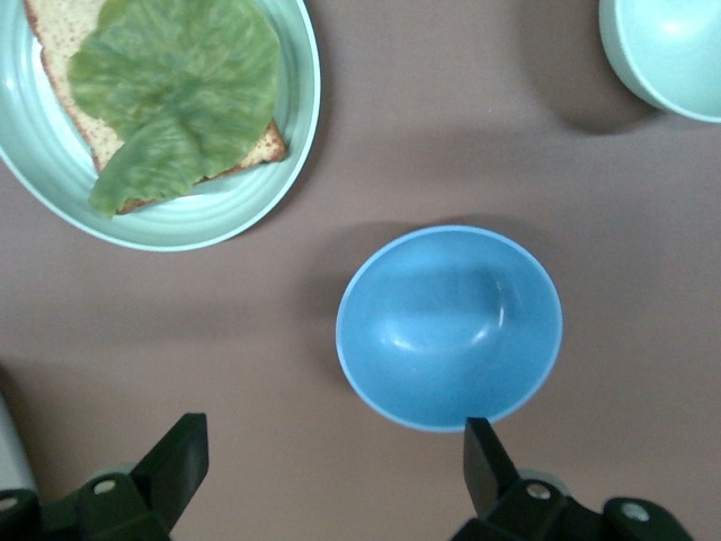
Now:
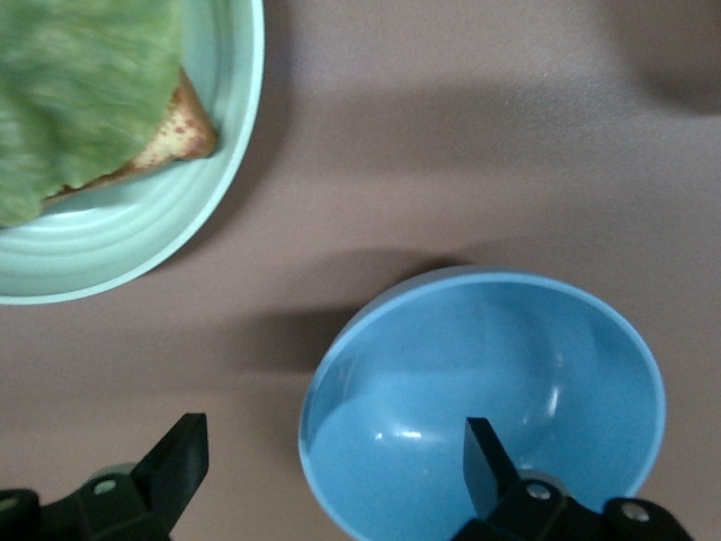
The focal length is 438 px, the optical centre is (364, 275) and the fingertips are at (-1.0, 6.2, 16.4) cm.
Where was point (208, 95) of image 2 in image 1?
[282, 124]
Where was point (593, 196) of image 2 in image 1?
[525, 188]
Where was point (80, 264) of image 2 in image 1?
[195, 228]
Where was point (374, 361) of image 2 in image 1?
[382, 291]
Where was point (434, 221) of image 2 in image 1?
[421, 204]
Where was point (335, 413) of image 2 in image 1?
[357, 325]
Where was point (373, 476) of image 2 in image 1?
[381, 368]
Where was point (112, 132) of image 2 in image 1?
[229, 146]
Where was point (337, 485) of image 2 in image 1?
[359, 370]
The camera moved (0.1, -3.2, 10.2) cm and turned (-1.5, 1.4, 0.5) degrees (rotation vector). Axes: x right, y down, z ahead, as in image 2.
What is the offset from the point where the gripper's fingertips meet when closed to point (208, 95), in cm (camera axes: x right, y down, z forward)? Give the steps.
Same point in image 1: (282, 124)
Lens distortion: small
Without the rotation = (282, 124) rotated by (1.5, -1.4, -0.5) degrees = (269, 111)
Shift in x = 269 − 208 = 61 px
Pixels from centre = 269 − 364 = -95 px
Depth = (focal length × move right − pixels from centre × move ahead) ÷ shift = (438 × 0.1 − (-95) × 10.2) ÷ 61 = (43.8 − (-969)) ÷ 61 = 1012.8 ÷ 61 = 16.6 cm
Right of the camera = (x − centre x) × depth ÷ focal length = (208 − 364) × 16.6 ÷ 438 = -5.9 cm
Down from the camera = (y − centre y) × depth ÷ focal length = (95 − 275) × 16.6 ÷ 438 = -6.8 cm
Offset = (right, down, depth) − fingertips = (-5.9, -6.8, 16.6) − (-1.0, 6.2, 16.4) = (-4.9, -13.0, 0.2) cm
Between the fingers? no
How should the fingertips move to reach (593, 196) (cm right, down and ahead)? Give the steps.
Same point in image 1: (525, 188)
Lens distortion: small
Without the rotation = (525, 188) rotated by (1.5, -1.4, -0.5) degrees = (513, 175)
Shift in x = 513 − 593 = -80 px
Pixels from centre = 513 − 364 = 149 px
Depth = (focal length × move right − pixels from centre × move ahead) ÷ shift = (438 × 0.1 − 149 × 10.2) ÷ (-80) = (43.8 − 1519.8) ÷ (-80) = -1476 ÷ (-80) = 18.4 cm
Right of the camera = (x − centre x) × depth ÷ focal length = (593 − 364) × 18.4 ÷ 438 = 9.6 cm
Down from the camera = (y − centre y) × depth ÷ focal length = (196 − 275) × 18.4 ÷ 438 = -3.3 cm
Offset = (right, down, depth) − fingertips = (9.6, -3.3, 18.4) − (-1.0, 6.2, 16.4) = (10.6, -9.5, 2.0) cm
Between the fingers? no
